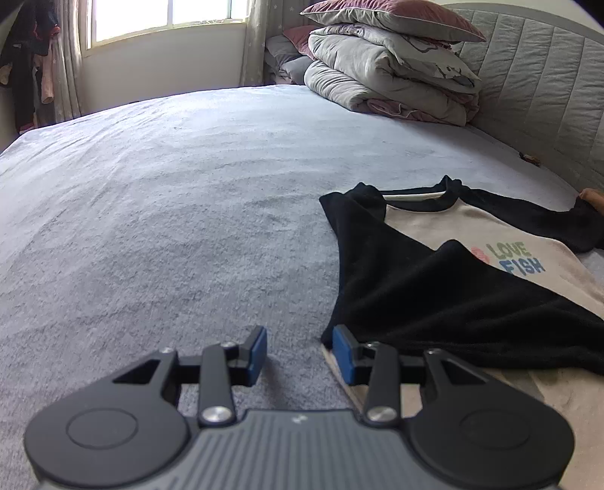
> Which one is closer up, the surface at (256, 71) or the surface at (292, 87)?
The surface at (292, 87).
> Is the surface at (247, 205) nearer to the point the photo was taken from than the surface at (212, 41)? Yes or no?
Yes.
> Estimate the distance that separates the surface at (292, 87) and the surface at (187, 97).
19.4 in.
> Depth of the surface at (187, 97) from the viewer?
36.9 in.
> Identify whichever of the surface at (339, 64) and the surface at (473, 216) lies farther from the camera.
The surface at (339, 64).
